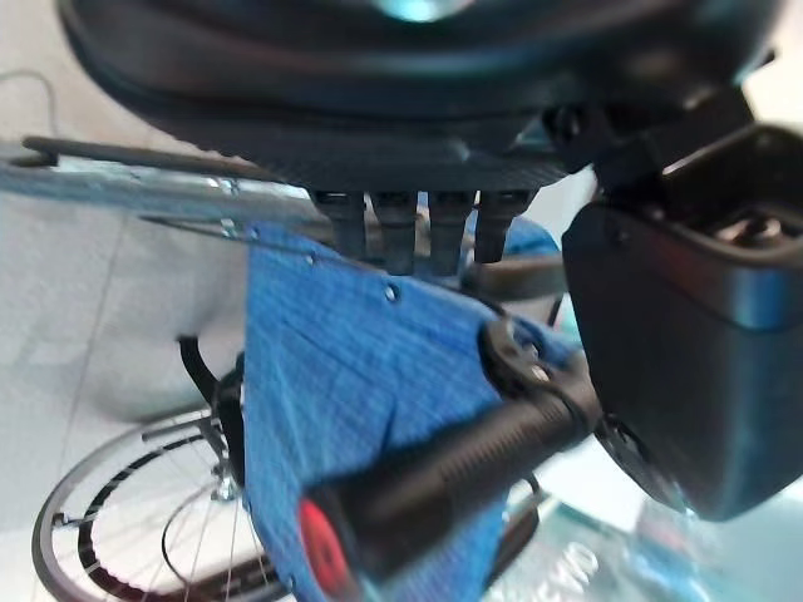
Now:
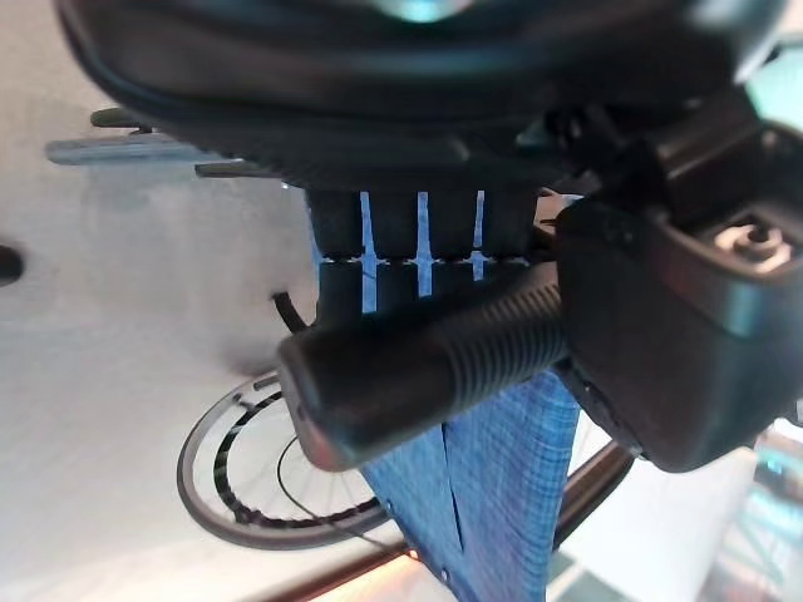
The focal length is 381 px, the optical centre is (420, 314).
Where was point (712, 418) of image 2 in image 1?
on the gripper
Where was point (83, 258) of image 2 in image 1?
out of view
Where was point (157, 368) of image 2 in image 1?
[30, 403]
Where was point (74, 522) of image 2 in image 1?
out of view
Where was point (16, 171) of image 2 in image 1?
out of view
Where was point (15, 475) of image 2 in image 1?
out of view
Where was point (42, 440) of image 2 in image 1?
out of view
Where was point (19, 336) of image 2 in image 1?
out of view
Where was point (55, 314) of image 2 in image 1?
out of view
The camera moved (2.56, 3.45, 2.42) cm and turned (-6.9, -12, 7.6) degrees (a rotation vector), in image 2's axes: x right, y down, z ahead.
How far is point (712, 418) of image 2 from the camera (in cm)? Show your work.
In image 1: it moves with the camera, so can't triangulate
Depth: about 5.5 cm
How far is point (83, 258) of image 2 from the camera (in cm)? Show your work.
In image 1: out of view, so can't triangulate
Depth: about 59.2 cm
